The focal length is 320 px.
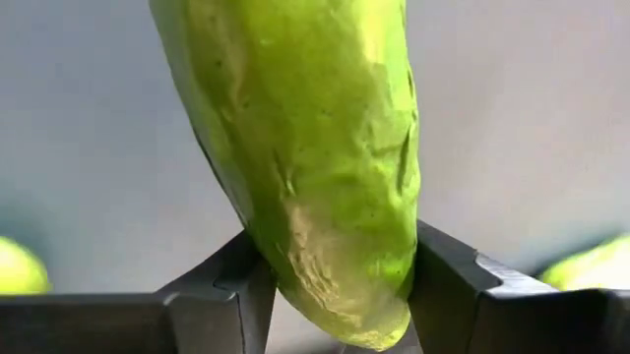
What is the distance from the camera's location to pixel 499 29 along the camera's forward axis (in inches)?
5.19

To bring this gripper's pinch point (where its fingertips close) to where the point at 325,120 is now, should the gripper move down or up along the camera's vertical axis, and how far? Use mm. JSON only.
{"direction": "up", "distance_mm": 29}

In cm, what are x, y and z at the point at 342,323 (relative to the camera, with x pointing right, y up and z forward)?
(0.8, -4.0, 8.7)

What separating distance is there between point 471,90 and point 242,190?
0.124 m

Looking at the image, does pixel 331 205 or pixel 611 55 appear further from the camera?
pixel 611 55

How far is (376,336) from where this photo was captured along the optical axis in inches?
3.73

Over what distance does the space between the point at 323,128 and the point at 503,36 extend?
0.120 m

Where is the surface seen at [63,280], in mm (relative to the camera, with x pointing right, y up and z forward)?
(-112, -46, 142)

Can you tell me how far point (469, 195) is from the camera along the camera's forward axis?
0.613 feet

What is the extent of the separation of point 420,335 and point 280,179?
0.059 metres

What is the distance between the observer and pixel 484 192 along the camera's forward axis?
7.44 inches

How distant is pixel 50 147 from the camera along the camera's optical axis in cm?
11.0

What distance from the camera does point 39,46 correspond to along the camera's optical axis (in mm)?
93

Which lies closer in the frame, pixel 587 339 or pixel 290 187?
pixel 587 339

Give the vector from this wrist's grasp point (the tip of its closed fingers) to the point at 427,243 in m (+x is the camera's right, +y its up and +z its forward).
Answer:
(0.018, 0.002, -0.028)

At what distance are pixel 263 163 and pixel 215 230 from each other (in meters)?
0.099

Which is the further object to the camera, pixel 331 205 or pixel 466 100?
pixel 466 100

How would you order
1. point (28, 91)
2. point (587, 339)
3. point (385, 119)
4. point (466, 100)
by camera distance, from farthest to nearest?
point (466, 100) → point (28, 91) → point (385, 119) → point (587, 339)

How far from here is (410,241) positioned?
79 mm

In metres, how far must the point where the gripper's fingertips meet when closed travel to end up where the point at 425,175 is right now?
0.078

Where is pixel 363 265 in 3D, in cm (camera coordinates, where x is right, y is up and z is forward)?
(1.2, -2.1, 7.6)

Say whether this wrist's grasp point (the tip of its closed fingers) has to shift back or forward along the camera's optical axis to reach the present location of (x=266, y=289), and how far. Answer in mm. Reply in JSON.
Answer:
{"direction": "back", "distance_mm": 26}

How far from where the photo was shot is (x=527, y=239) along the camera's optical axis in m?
0.233

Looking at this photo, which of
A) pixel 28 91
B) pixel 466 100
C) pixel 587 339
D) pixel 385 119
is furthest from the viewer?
pixel 466 100

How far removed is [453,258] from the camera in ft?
0.237

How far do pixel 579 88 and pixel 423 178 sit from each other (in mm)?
91
